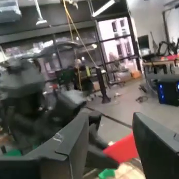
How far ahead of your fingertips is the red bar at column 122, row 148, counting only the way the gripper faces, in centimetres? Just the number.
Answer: 11.6
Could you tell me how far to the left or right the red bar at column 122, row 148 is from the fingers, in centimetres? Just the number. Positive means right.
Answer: 2.7
